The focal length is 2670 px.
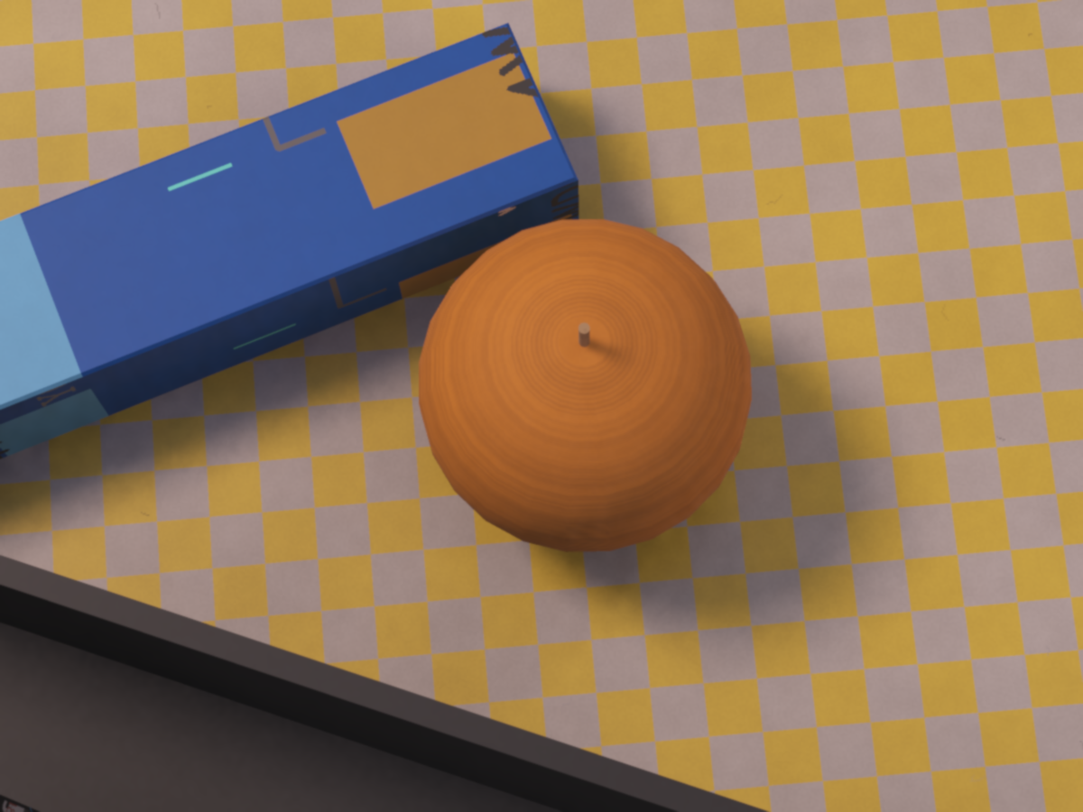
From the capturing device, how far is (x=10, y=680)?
641 millimetres

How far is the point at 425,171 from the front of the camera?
638mm

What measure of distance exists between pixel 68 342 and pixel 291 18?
11.4 centimetres

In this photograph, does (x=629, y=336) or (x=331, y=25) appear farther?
(x=331, y=25)

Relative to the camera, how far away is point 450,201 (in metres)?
0.636

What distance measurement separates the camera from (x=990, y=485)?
65.2 centimetres

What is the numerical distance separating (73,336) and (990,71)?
0.241 metres

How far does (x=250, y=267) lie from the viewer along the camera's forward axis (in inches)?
24.89

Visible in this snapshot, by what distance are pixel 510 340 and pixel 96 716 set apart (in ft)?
0.464

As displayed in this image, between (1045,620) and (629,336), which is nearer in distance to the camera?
(629,336)

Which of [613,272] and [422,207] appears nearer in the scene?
[613,272]

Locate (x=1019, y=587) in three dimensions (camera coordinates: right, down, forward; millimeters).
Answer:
(116, 44, 646)

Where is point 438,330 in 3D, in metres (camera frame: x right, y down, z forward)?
(-0.024, -0.017, 0.610)

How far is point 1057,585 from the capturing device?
0.646 m

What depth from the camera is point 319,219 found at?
635 mm

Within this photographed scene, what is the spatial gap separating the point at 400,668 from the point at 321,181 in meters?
0.119

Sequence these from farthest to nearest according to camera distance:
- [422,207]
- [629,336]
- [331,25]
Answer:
1. [331,25]
2. [422,207]
3. [629,336]

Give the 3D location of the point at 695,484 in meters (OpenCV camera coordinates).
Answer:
(0.035, 0.018, 0.604)

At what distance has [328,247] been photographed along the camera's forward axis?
0.633m

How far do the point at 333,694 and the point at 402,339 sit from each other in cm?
12.6

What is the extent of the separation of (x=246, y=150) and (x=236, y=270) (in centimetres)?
3.0

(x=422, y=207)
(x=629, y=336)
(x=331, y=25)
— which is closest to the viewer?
(x=629, y=336)

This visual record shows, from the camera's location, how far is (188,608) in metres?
0.648
